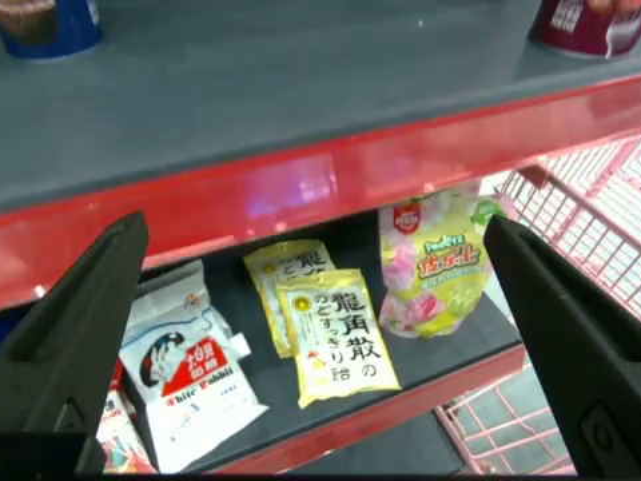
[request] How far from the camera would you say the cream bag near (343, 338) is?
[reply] 57.9 centimeters
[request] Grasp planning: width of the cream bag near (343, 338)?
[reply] 12.0 centimeters
